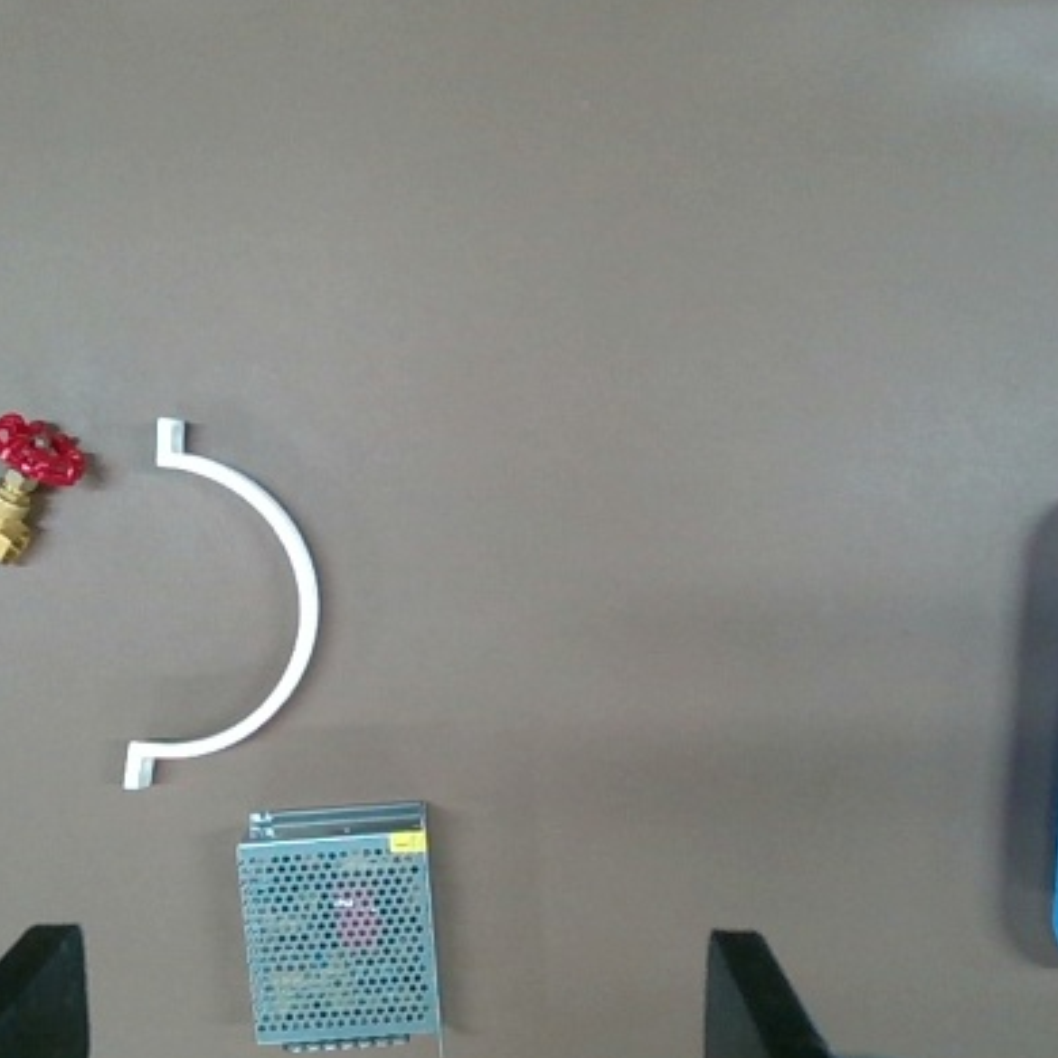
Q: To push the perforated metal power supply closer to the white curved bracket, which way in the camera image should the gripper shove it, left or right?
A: Left
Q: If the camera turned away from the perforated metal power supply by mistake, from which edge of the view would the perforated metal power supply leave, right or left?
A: Left
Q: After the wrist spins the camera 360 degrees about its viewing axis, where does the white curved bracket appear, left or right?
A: Left
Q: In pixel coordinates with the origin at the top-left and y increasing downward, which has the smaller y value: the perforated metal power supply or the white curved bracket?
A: The white curved bracket
